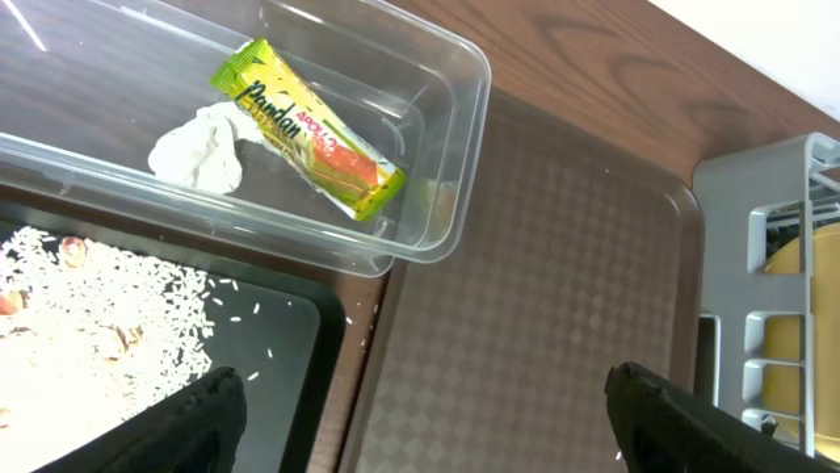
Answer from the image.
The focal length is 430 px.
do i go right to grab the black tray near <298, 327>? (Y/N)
N.
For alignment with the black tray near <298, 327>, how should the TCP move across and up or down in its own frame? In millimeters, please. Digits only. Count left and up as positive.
(84, -109)
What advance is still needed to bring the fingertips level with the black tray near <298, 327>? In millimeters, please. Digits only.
161
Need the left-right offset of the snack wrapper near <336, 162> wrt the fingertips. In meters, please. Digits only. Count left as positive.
0.060
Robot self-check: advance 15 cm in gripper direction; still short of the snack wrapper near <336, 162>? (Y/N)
Y.
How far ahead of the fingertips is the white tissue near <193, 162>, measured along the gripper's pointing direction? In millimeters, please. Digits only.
169
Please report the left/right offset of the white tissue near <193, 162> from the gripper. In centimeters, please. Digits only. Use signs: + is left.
13.4
